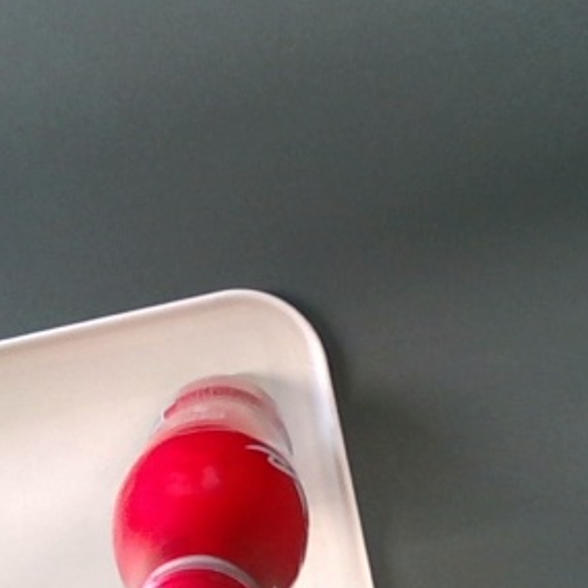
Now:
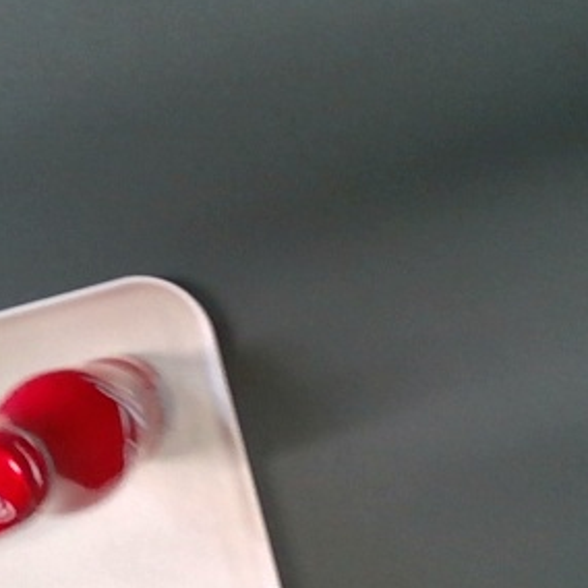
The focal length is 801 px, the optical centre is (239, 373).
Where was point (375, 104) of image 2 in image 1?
[530, 98]
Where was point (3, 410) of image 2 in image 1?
moved
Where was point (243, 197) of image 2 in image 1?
[367, 202]
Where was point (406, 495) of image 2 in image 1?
[546, 566]
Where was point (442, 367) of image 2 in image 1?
out of view
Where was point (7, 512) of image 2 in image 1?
moved
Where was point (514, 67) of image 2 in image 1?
out of view
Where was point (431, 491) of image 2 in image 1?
[577, 562]
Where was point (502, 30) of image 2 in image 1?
out of view
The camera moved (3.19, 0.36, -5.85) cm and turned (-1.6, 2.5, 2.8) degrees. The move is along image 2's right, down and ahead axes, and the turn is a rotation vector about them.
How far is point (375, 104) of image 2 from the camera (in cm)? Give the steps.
Match in image 1: (530, 98)
Lens distortion: small
Without the rotation = (530, 98) rotated by (1.6, -2.5, -2.8) degrees = (480, 64)
Parallax in x = 480 − 375 = 105 px
Pixels from centre = 480 − 239 = 241 px
Depth = (focal length × move right − pixels from centre × move ahead) ÷ parallax = (801 × 3.19 − 241 × (-5.85)) ÷ 105 = (2555.19 − (-1409.85)) ÷ 105 = 3965.04 ÷ 105 = 37.8 cm
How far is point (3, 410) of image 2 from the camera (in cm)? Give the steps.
Match in image 1: it moved, so can't triangulate
Estimated depth ≈ 28.1 cm
